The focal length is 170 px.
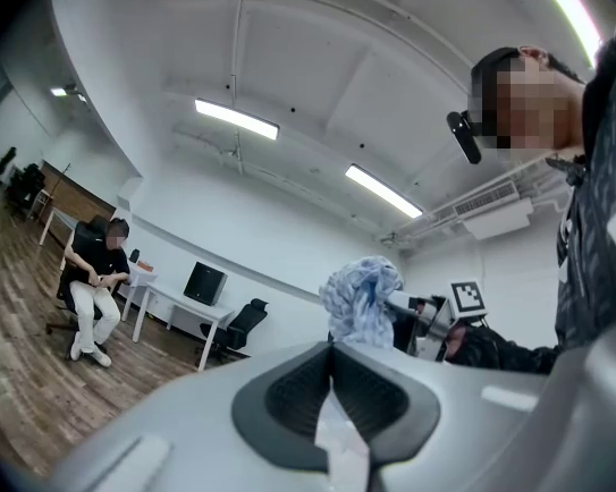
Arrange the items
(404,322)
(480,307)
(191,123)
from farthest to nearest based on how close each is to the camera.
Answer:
(191,123), (404,322), (480,307)

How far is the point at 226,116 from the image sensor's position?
1770 mm

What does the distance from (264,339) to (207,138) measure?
149.28 inches

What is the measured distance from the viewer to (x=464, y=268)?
2184 millimetres

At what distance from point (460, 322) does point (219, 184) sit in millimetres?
3704

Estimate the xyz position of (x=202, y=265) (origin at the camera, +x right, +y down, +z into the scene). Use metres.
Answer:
(-1.481, 0.261, 2.225)

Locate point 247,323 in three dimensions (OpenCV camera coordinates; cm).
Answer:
(-91.0, 113.6, 234.7)

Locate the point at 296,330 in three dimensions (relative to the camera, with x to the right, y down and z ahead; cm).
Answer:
(-22.4, 149.9, 283.9)

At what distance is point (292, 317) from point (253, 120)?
2.980 meters

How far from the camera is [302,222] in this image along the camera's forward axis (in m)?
3.277

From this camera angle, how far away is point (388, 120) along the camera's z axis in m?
1.755

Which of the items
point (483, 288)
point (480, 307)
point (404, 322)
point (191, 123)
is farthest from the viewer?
point (191, 123)

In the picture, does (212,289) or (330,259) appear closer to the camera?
(212,289)

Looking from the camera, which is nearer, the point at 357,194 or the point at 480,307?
the point at 480,307

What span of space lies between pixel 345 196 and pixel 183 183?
313.1 centimetres

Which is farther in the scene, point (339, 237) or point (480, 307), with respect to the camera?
point (339, 237)

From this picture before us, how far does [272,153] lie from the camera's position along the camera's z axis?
111.10 inches

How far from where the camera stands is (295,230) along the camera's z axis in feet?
10.517

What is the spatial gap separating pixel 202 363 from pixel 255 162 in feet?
10.254

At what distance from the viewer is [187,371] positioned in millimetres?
1504

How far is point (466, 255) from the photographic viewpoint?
7.279ft

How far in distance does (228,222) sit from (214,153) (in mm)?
1419

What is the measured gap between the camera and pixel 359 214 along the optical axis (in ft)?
10.206
